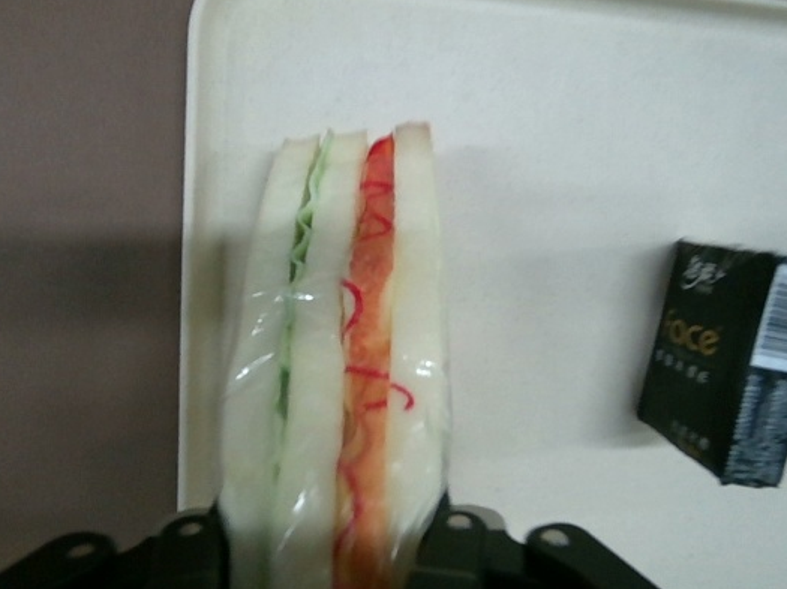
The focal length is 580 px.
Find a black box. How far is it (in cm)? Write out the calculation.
Location: (738, 360)
Edges: (707, 468), (759, 253)
Size in pixels = sqrt((759 - 707)^2 + (468 - 253)^2) = 221 px
Actual size ≈ 7.1 cm
Distance from the camera = focal length * actual size / size in pixels = 580 * 7.1 / 221 = 18.6 cm
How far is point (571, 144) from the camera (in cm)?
21.9
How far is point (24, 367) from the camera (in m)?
0.20
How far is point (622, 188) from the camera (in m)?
0.22
